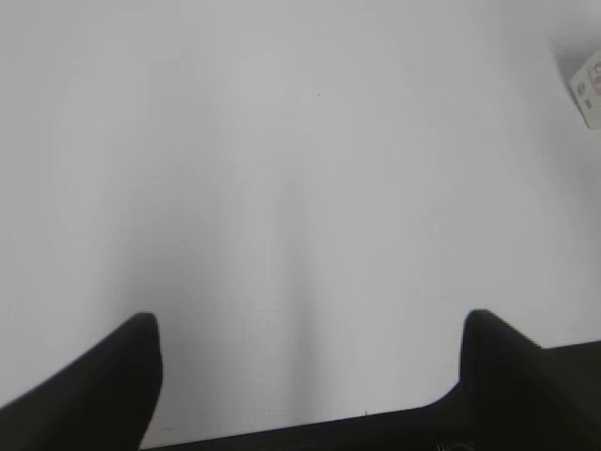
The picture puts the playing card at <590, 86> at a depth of 0.382 m.
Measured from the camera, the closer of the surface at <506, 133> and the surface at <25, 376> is the surface at <25, 376>.
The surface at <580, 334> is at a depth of 0.319 m.
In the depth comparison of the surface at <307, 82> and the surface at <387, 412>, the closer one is the surface at <387, 412>.
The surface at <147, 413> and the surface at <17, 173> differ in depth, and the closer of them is the surface at <147, 413>.
